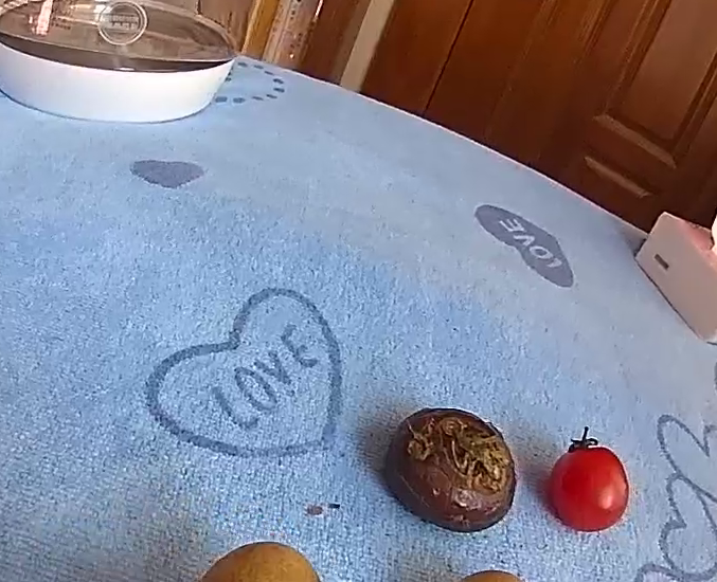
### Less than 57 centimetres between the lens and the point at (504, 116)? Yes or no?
No.

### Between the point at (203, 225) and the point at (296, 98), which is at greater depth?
point at (296, 98)

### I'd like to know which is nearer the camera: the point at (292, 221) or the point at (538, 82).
point at (292, 221)

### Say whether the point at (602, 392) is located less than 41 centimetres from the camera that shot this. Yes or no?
Yes.

